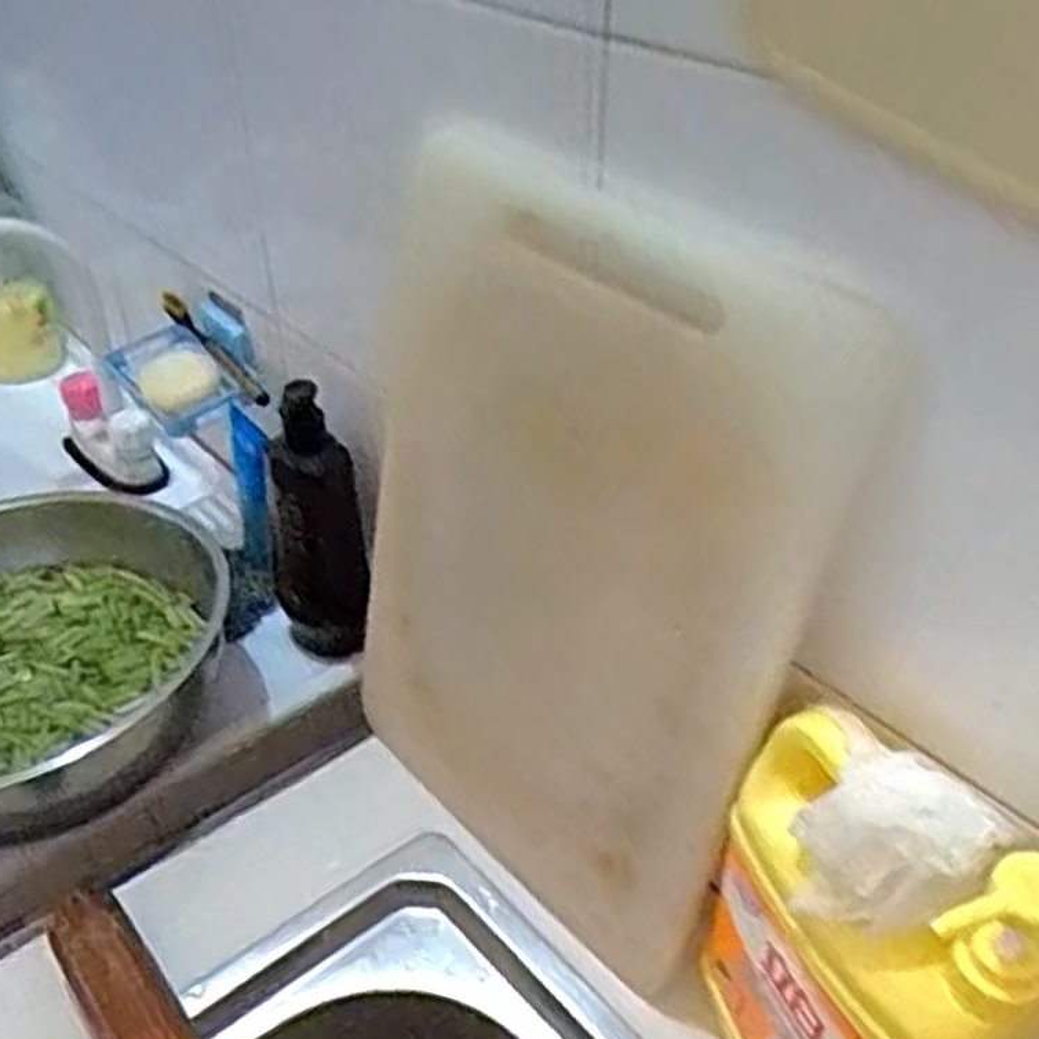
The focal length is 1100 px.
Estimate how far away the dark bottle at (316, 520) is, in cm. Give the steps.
Endpoints: (311, 380), (325, 659)
True size ≈ 20.1 cm
Apparent size = √((325 - 311)² + (659 - 380)²) = 279 px
Distance = focal length · true size / apparent size = 1100 · 20.1 / 279 = 79.2 cm
